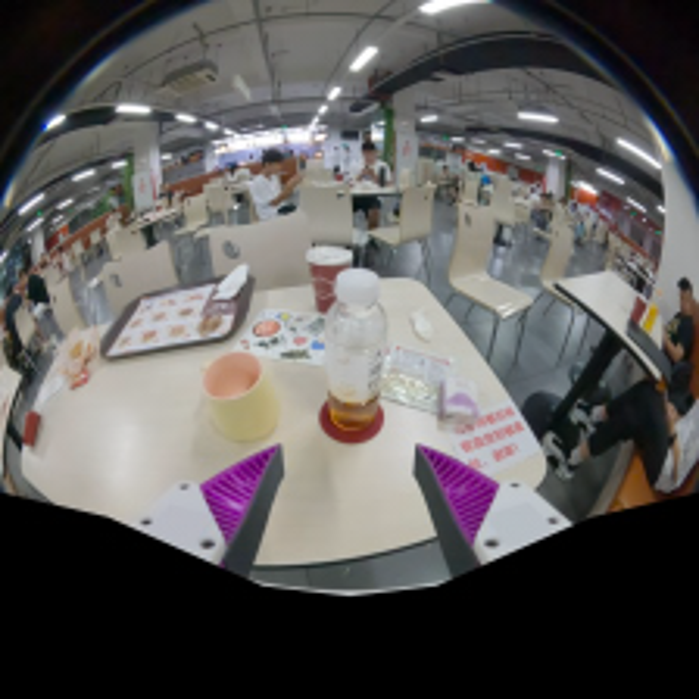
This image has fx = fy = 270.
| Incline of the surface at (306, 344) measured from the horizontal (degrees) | 0 |
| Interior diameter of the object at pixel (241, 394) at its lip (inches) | 3.1 |
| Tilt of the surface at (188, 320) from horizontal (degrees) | 0 |
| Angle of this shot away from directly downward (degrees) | 49 |
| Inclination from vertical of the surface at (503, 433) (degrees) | 89 |
